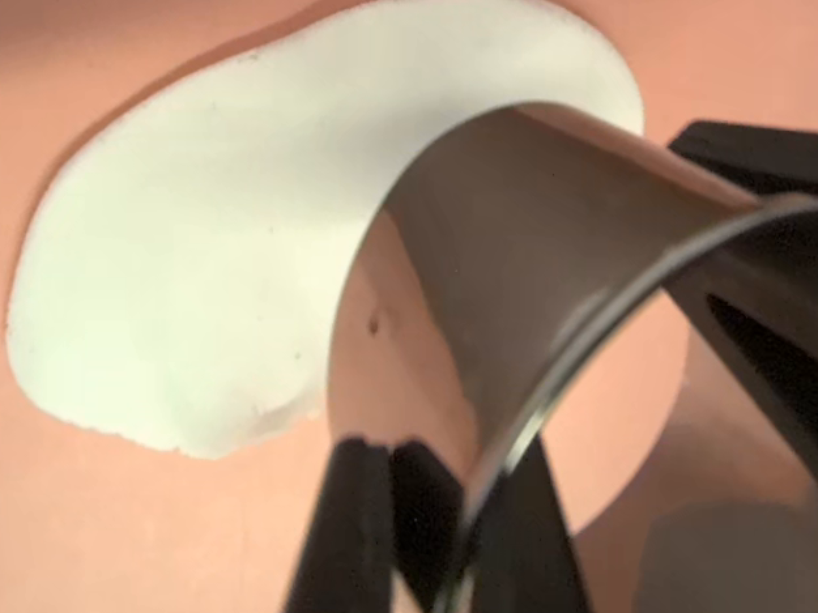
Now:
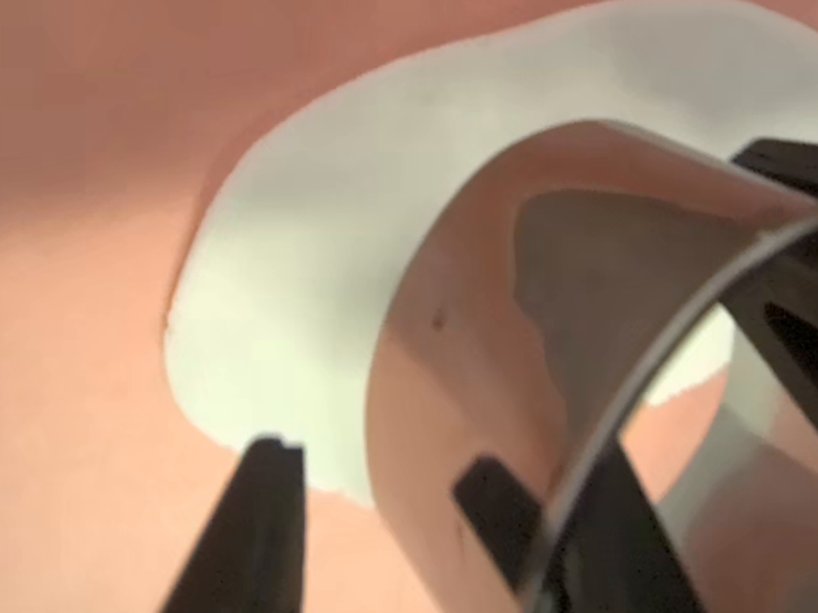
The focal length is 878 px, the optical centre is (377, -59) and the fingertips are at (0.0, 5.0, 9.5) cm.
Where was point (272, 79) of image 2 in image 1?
[73, 110]
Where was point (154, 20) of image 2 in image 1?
out of view
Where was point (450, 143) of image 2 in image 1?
[240, 144]
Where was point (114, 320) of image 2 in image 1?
out of view
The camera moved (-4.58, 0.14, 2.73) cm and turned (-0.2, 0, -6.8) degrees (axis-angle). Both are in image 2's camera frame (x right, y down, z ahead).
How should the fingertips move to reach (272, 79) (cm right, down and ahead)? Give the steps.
Match in image 1: (73, 110)
Lens distortion: small
With the camera's turn undone = (73, 110) rotated by (0.2, 0, 6.8) degrees = (56, 70)
Shift in x = 56 − 272 = -216 px
Pixels from centre = 56 − 377 = -321 px
Depth = (focal length × move right − pixels from centre × move ahead) / shift = (878 × (-4.58) − (-321) × 2.73) / (-216) = (-4021.24 − (-876.33)) / (-216) = -3144.91 / (-216) = 14.6 cm
Right of the camera ≈ -1.7 cm
Down from the camera ≈ 2.1 cm
From the fingertips = (right, down, depth) − fingertips = (-1.7, 2.1, 14.6) − (0.0, 5.0, 9.5) = (-1.7, -2.9, 5.1) cm
Would the fingertips close on that exact spot? no
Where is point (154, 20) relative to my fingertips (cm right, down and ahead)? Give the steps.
Match in image 1: out of view, so can't triangulate
Depth by eye ≈ 14.3 cm
Right of the camera = (x − centre x) × depth / focal length = (154 − 377) × 14.3 / 878 = -3.6 cm
Down from the camera = (y − centre y) × depth / focal length = (20 − (-59)) × 14.3 / 878 = 1.3 cm
From the fingertips = (right, down, depth) − fingertips = (-3.6, 1.3, 14.3) − (0.0, 5.0, 9.5) = (-3.6, -3.7, 4.8) cm
Would the fingertips close on that exact spot? no
